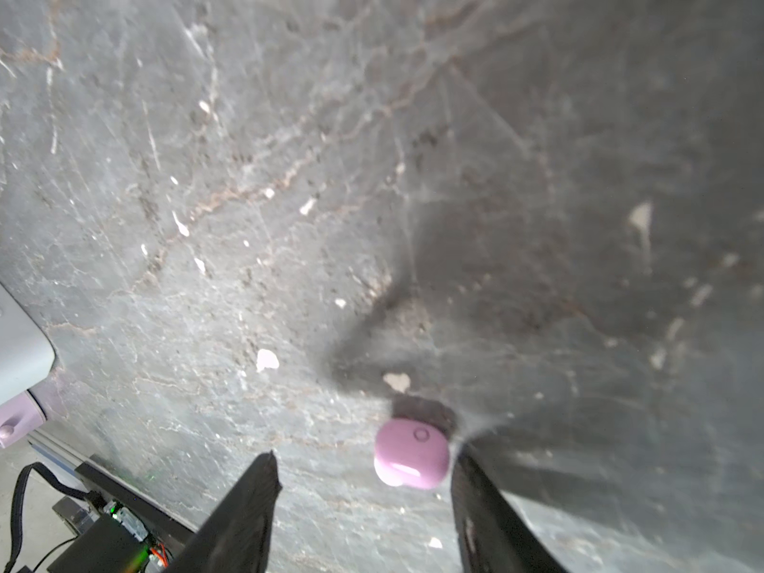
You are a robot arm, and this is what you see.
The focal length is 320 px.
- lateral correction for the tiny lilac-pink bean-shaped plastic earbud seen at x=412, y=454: Right
